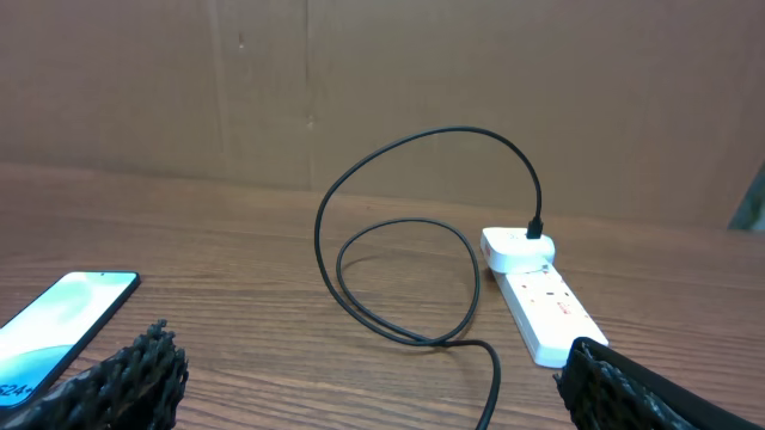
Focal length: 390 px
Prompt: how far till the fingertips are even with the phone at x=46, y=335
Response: 0.175 m

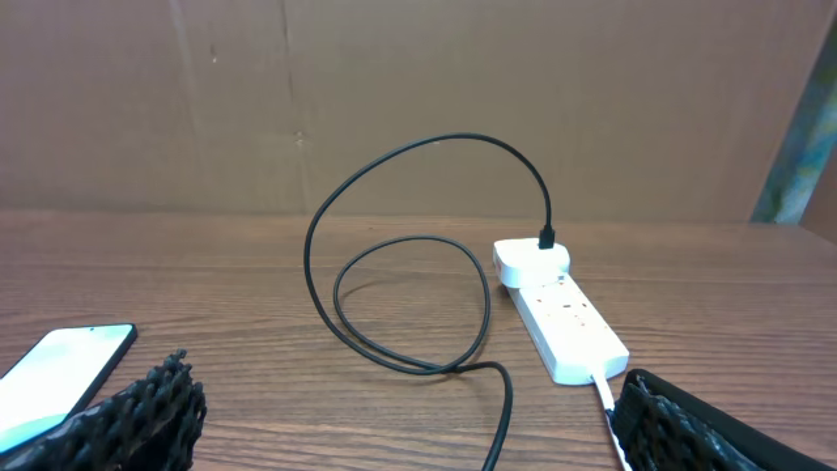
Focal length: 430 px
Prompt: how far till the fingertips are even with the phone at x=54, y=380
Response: 0.175 m

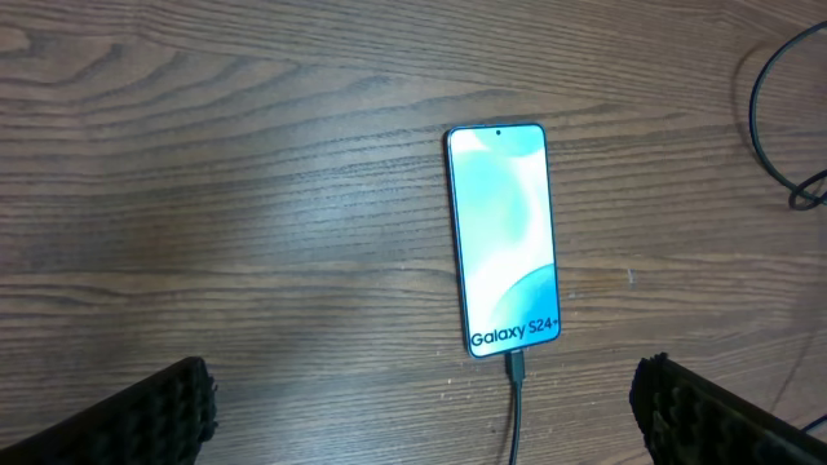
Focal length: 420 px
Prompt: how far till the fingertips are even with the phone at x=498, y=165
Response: 0.203 m

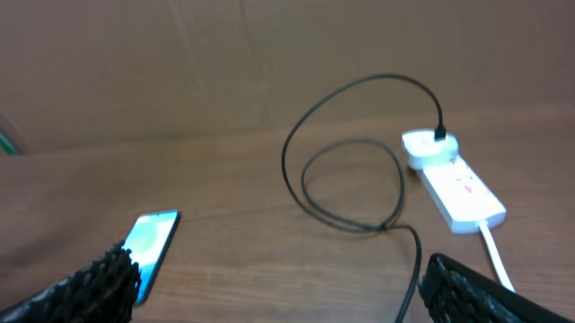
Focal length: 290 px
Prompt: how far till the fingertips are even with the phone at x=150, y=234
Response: 0.281 m

